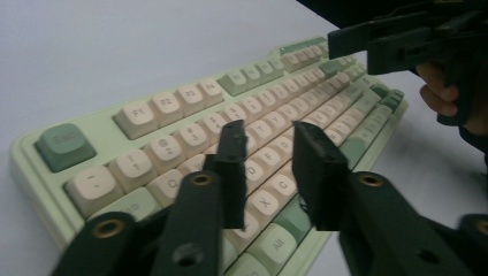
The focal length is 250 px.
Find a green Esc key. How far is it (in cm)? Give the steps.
Location: (63, 146)
Opposite edges: (51, 128), (75, 163)
Apparent size = sqrt((75 - 51)**2 + (163 - 128)**2) = 42 px
Real size ~ 1.9 cm
Depth = focal length * real size / apparent size = 250 * 1.9 / 42 = 11.3 cm
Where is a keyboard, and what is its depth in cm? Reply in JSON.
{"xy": [103, 163], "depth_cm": 12.3}
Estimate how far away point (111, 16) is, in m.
0.27
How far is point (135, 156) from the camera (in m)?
0.12
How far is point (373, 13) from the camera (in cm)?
60.1
